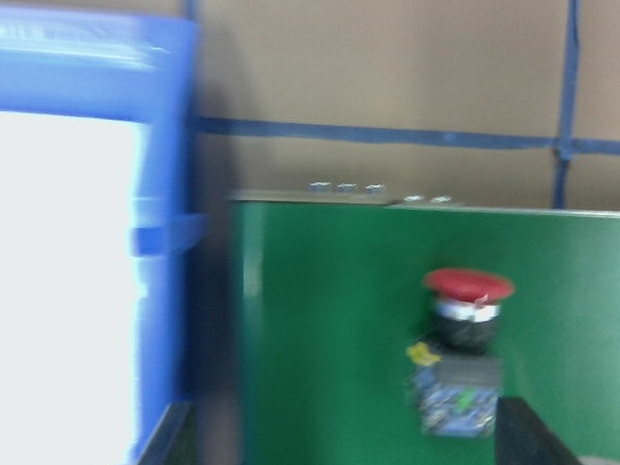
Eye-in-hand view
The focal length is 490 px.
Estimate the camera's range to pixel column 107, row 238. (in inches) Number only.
11.0
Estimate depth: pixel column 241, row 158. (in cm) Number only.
31.3
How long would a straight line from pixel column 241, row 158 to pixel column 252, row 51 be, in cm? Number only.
6.7
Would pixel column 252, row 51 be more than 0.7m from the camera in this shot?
no
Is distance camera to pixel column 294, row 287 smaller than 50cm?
yes
